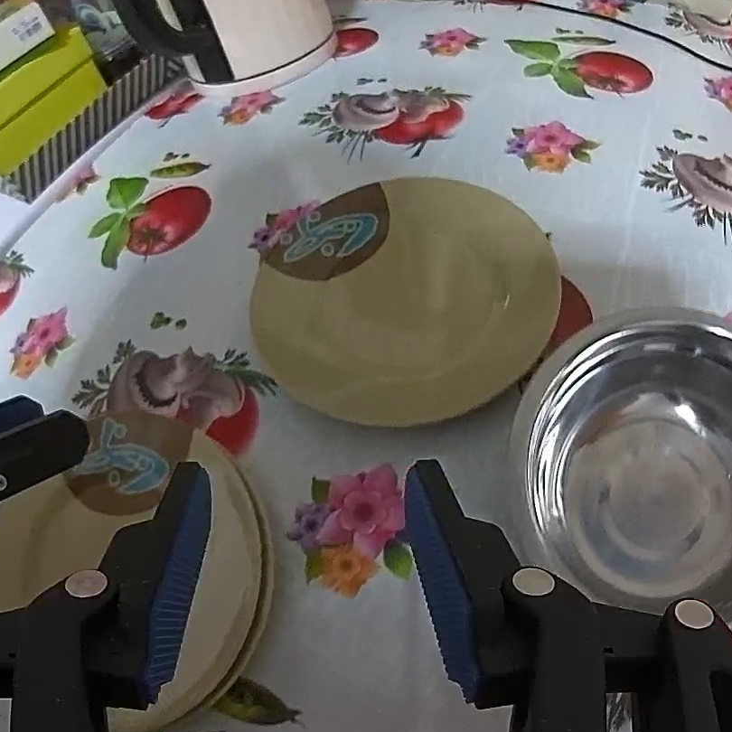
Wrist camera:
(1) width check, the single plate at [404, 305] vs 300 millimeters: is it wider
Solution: No.
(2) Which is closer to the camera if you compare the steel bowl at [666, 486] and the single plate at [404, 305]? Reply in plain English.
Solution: Of the steel bowl at [666, 486] and the single plate at [404, 305], the one in front from the camera's view is the steel bowl.
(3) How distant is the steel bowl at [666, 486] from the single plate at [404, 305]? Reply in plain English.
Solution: A string stretched from the single plate at [404, 305] to the steel bowl at [666, 486] would measure 14.7 centimeters.
